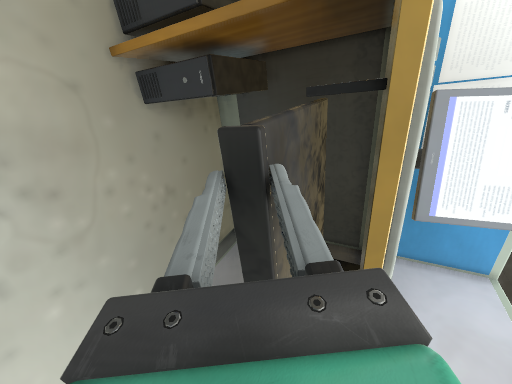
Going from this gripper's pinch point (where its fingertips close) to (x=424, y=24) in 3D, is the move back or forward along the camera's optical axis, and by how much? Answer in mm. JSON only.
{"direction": "forward", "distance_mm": 19}

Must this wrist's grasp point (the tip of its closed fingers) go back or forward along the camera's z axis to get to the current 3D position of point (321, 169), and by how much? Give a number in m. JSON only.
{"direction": "forward", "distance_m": 0.185}

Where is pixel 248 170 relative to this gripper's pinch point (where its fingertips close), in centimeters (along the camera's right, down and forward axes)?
(0.2, -0.3, -2.2)

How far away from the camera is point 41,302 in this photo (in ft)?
1.83

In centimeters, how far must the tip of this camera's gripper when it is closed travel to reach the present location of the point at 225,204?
108.6

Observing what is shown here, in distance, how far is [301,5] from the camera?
16.14 inches

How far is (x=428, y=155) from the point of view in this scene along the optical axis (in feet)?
1.84

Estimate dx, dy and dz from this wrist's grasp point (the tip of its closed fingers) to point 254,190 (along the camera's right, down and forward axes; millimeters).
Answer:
(6, 11, -17)

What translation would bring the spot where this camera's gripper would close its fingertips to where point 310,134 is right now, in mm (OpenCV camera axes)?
(76, -61, 101)

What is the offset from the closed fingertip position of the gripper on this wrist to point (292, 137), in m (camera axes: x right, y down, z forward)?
(0.043, -0.042, 0.044)

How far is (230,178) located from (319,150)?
21.0cm

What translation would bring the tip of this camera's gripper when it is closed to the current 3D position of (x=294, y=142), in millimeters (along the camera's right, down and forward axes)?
(46, -39, 51)

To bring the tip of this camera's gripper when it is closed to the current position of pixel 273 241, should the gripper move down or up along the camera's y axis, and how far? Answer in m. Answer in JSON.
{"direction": "down", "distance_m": 0.051}

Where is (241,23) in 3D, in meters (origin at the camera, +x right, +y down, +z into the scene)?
(-0.032, -0.374, 0.474)

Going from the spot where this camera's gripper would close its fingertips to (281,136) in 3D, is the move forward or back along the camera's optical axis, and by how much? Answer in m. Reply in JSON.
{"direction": "forward", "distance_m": 0.019}

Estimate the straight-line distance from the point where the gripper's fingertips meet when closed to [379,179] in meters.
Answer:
0.18

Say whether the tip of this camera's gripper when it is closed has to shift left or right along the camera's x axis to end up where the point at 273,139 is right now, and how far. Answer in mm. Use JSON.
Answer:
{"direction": "right", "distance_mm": 21}

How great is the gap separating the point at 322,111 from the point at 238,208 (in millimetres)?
226

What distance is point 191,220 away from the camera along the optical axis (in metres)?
0.11

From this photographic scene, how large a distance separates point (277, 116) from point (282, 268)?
0.509ft
